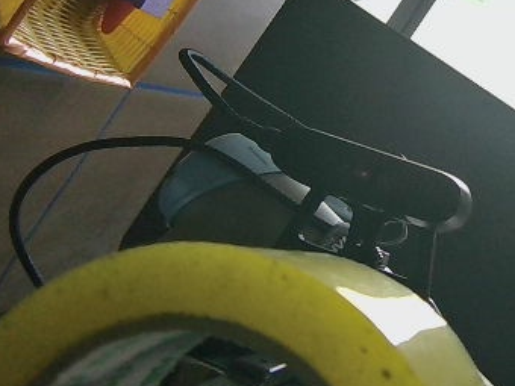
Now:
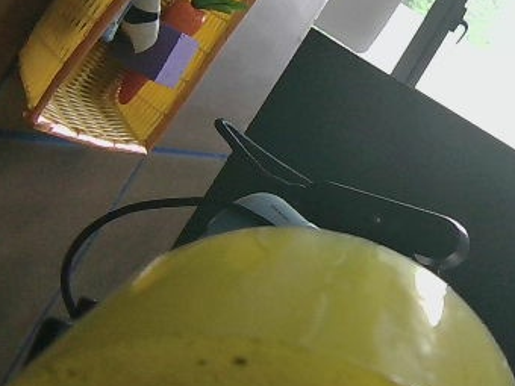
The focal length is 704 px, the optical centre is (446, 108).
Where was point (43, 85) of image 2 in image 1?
[15, 3]
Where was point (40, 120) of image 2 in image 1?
[11, 41]
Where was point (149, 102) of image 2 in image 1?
[134, 32]
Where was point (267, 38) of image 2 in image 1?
out of view
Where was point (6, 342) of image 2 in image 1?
out of view
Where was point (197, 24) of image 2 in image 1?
out of view
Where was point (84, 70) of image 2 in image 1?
out of view
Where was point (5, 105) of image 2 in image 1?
out of view
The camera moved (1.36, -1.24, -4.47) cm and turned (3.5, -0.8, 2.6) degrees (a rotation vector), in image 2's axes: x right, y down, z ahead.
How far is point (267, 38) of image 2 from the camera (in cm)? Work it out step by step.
In image 1: out of view, so can't triangulate
Depth ≈ 125.1 cm
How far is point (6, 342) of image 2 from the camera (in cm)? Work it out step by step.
In image 1: out of view, so can't triangulate
Depth ≈ 95.0 cm
